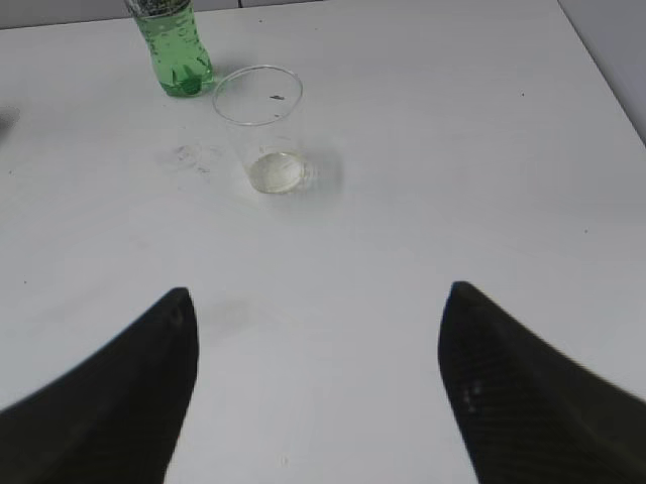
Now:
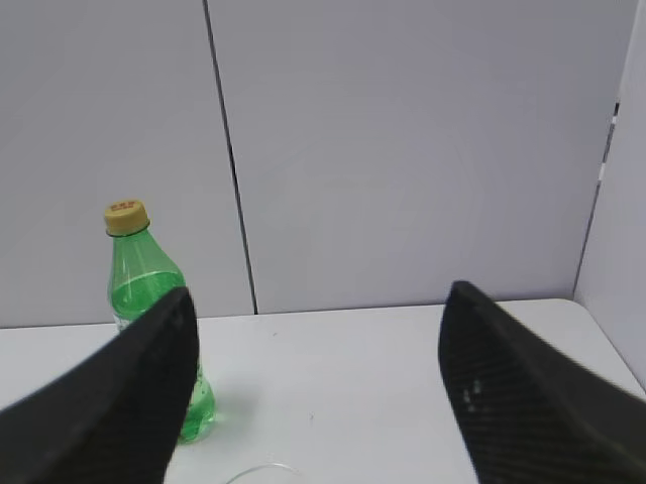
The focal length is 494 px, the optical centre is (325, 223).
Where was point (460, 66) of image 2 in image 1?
out of view
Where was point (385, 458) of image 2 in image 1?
[357, 100]
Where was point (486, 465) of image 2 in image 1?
on the gripper
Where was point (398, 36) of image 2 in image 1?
out of view
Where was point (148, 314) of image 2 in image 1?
on the gripper
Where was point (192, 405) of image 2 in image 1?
[193, 63]
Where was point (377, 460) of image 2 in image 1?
[350, 101]
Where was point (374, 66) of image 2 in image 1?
out of view
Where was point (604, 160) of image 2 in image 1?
out of view
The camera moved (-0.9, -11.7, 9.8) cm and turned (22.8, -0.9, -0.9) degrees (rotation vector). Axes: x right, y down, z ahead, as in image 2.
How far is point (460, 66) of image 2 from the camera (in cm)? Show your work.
In image 1: out of view, so can't triangulate
Depth: about 45.8 cm
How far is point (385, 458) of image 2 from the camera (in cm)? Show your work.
In image 1: (357, 100)
Lens distortion: small
Corrected for the turn = (357, 100) rotated by (-22.8, 0.9, 0.9) degrees = (365, 300)
Parallax in y = 300 - 458 = -158 px
Pixels from centre = 300 - 223 = 77 px
Depth = (focal length * move down - pixels from centre * move ahead) / parallax = (494 * (-11.7) - 77 * 9.8) / (-158) = (-5779.8 - 754.6) / (-158) = -6534.4 / (-158) = 41.4 cm
